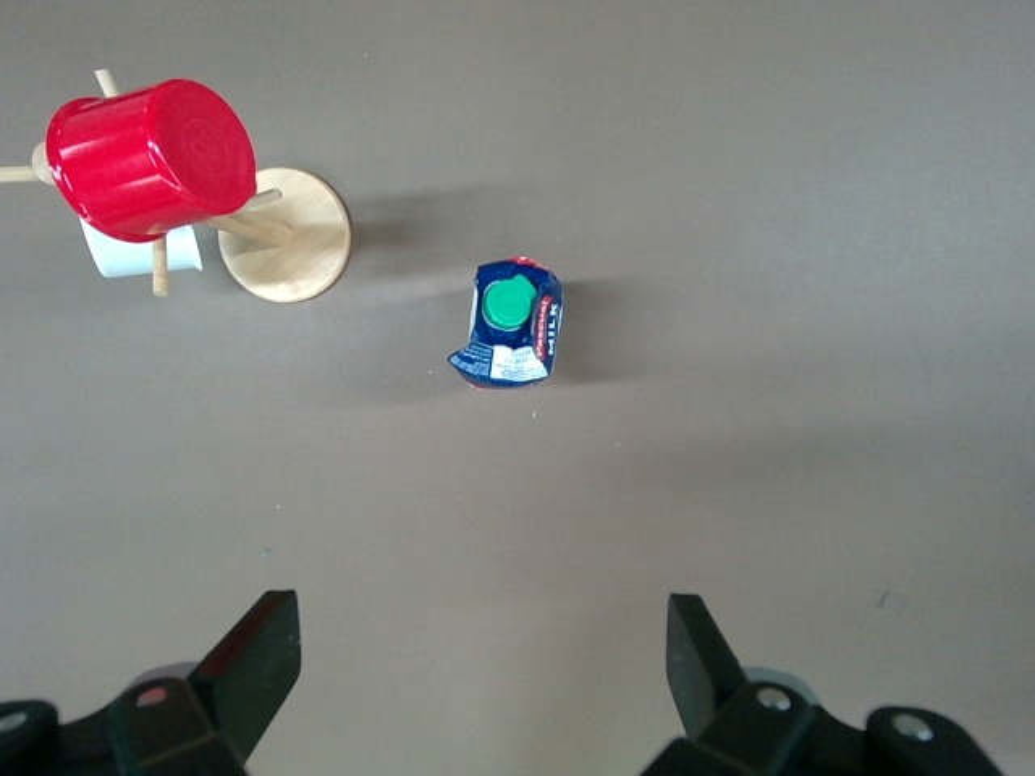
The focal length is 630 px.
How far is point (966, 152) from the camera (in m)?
0.565
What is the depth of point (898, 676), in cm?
63.1
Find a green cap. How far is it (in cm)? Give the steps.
Location: (508, 299)
Opposite edges: (489, 322), (530, 281)
Size in pixels = sqrt((530 - 489)^2 + (322 - 281)^2) = 58 px
Physical size ≈ 3.8 cm
Depth = focal length * physical size / size in pixels = 630 * 3.8 / 58 = 41.3 cm
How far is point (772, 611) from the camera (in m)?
0.627
